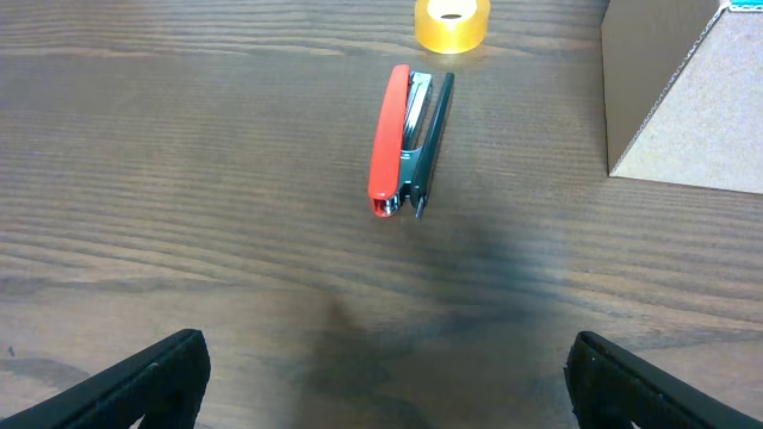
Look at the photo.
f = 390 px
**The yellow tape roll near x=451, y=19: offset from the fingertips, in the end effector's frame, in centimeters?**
Right 4.5cm, up 7.7cm, forward 21.6cm

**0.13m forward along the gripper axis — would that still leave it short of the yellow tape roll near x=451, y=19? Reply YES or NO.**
YES

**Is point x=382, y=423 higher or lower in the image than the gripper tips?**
Lower

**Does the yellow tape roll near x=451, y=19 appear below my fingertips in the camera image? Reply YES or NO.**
NO

